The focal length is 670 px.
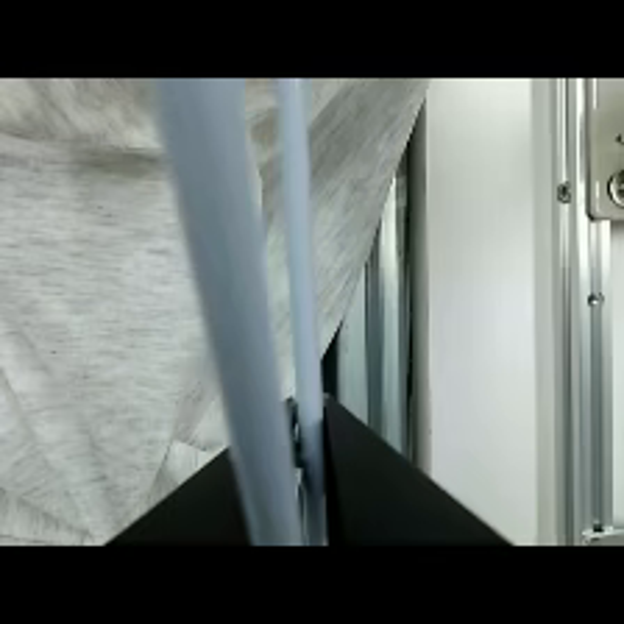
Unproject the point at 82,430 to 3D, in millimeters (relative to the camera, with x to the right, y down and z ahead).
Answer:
(-81, 41, 258)

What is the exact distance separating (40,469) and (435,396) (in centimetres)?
17.7

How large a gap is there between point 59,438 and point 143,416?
0.106 ft

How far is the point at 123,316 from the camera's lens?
261 mm

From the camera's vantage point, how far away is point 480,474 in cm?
32.5

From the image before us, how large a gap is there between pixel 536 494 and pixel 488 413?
5.0 cm

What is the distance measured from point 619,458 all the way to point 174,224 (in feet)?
0.834

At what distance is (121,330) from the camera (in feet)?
0.854

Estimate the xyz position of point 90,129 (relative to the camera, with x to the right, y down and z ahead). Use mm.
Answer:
(-77, -74, 256)

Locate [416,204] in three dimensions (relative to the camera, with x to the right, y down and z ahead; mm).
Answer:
(58, -55, 311)

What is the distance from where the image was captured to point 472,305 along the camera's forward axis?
32.1cm

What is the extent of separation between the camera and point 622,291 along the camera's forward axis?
34.3cm

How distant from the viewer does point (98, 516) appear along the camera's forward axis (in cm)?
26.2

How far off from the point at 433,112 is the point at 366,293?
91 mm

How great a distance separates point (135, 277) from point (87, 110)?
0.066 meters

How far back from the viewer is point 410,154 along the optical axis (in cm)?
31.0

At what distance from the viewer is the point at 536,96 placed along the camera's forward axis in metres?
0.327

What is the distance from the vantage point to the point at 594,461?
13.37 inches
